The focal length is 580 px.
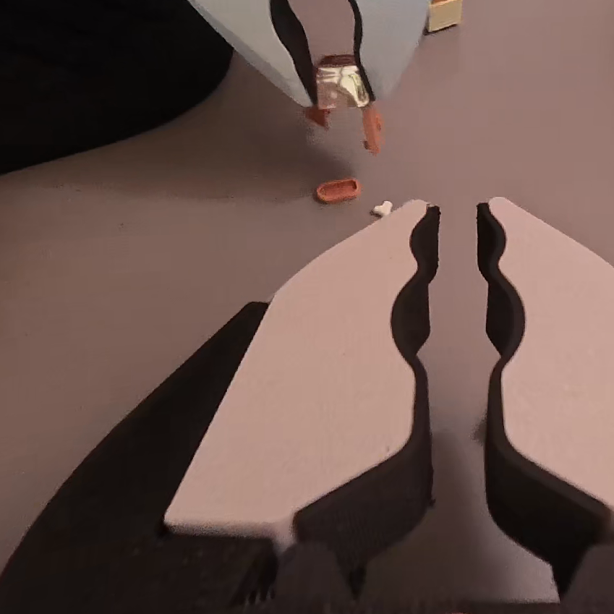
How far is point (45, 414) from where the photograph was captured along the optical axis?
19.5 cm

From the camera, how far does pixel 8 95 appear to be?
222 mm

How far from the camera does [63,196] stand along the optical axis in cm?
22.6

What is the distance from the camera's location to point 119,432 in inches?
3.32

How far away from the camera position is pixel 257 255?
205mm

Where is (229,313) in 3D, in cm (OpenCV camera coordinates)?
(-2.1, 0.0, 19.8)

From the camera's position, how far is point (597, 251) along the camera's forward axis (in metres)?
0.185

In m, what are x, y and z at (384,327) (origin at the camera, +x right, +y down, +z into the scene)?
(0.013, 0.003, 0.090)

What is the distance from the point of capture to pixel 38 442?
0.192 metres

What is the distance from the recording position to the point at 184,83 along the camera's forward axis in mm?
228

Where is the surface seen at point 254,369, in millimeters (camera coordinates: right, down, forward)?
(-6, 8, 88)

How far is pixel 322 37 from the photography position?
243 mm
